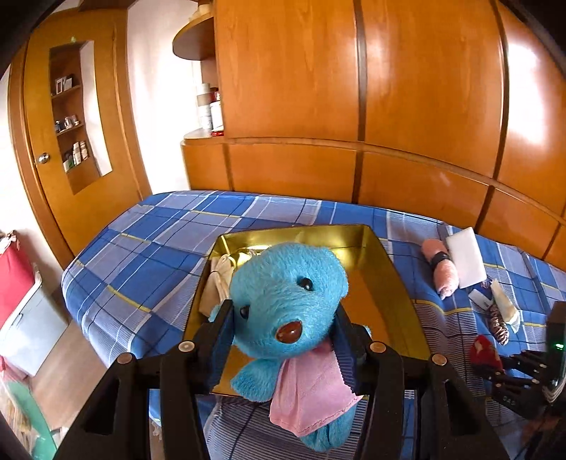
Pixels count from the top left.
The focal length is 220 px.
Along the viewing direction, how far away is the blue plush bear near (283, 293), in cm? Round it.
10
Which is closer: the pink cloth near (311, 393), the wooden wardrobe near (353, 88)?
pink cloth
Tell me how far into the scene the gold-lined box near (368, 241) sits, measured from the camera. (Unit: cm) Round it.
36
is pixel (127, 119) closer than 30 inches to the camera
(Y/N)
N
